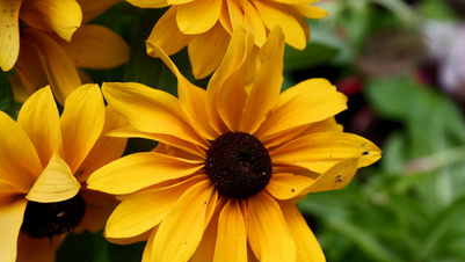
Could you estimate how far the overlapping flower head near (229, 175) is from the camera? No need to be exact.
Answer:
30 centimetres
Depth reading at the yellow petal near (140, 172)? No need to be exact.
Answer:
29 centimetres
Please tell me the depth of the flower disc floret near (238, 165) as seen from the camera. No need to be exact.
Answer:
30 centimetres
